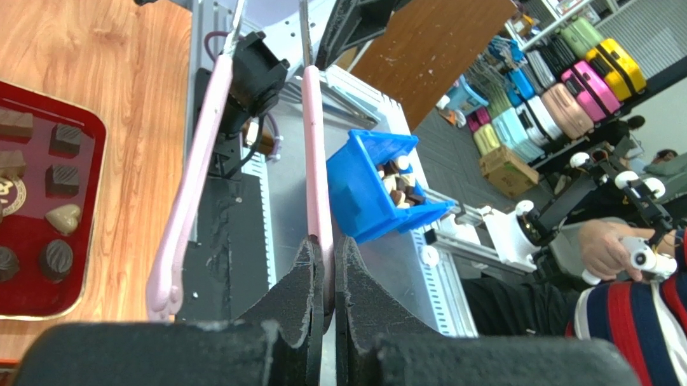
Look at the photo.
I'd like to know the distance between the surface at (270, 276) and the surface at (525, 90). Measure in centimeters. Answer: About 401.7 centimetres, straight-line.
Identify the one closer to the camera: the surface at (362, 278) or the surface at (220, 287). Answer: The surface at (362, 278) is in front.
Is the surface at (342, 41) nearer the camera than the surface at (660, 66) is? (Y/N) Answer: Y
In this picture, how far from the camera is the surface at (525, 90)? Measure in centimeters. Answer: Estimated at 394.2 centimetres.
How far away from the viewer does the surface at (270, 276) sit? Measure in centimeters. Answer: 52.8 centimetres or so.
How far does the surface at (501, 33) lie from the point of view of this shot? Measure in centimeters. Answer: Approximately 412.6 centimetres.
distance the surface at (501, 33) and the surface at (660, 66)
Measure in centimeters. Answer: Straight line: 137.1 centimetres.
